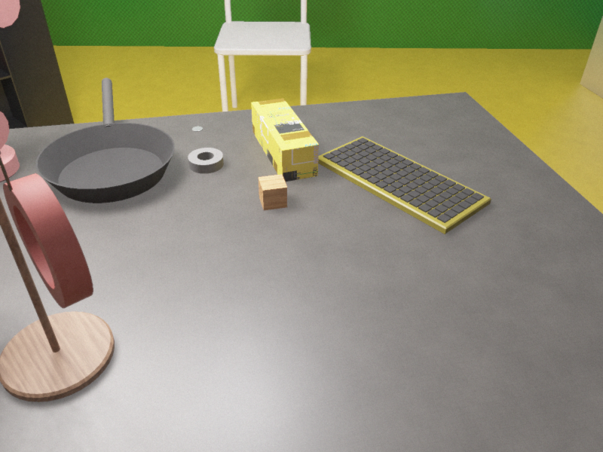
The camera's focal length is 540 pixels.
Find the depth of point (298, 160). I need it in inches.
37.7 inches

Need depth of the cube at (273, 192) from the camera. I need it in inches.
34.9 inches

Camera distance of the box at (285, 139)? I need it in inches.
38.0 inches

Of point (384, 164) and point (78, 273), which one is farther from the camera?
point (384, 164)

